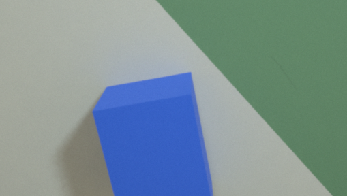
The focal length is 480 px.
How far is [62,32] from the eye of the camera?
0.767ft

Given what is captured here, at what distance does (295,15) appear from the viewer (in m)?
0.227

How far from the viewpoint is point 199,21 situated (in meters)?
0.230

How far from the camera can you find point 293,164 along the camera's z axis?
251mm

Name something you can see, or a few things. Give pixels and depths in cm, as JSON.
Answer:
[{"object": "block", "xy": [155, 152], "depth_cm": 21.2}]

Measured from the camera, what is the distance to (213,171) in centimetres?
25.4

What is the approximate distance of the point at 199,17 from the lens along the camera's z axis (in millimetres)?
229

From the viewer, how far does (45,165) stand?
10.10 inches

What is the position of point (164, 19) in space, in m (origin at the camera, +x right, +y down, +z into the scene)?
(-0.004, -0.038, 0.230)

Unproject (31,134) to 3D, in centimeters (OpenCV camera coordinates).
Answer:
(-7.3, 1.9, 25.1)

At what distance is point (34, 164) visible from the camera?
0.256m
